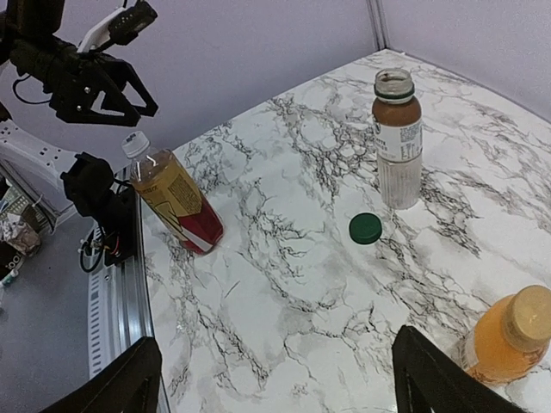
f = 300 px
Report the depth value at point (392, 402). Answer in mm.
211 millimetres

need distance point (286, 140) to point (422, 39)
Answer in mm.
445 millimetres

What's the distance between point (399, 101) and point (93, 57), in mm?
321 millimetres

